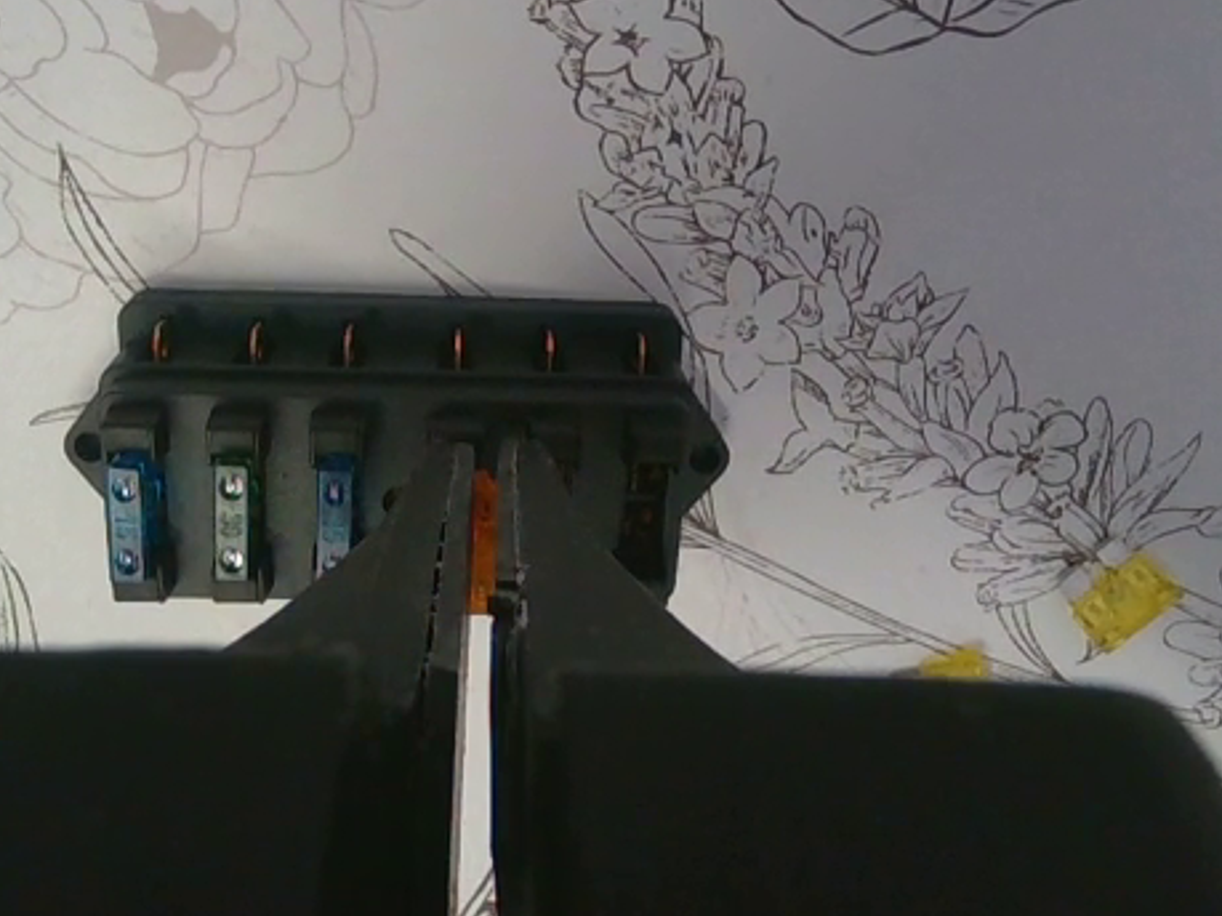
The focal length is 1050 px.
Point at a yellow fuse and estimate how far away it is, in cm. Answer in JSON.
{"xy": [1130, 600], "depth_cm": 20.5}
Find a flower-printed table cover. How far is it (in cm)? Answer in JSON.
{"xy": [869, 30], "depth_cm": 17.2}
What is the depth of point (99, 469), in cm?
17.8
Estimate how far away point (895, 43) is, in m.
0.173
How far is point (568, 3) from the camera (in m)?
0.169
